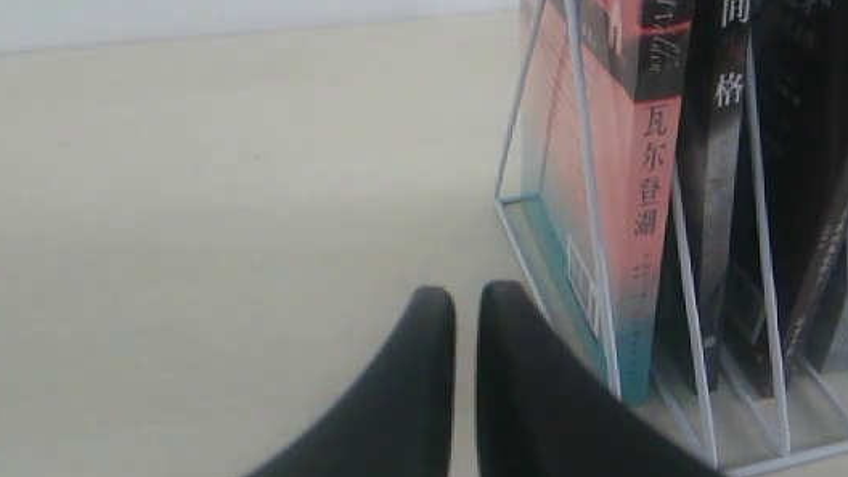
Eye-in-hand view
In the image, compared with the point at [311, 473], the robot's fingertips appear higher.
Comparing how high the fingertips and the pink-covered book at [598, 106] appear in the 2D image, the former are lower.
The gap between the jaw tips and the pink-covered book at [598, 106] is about 20.0 centimetres.
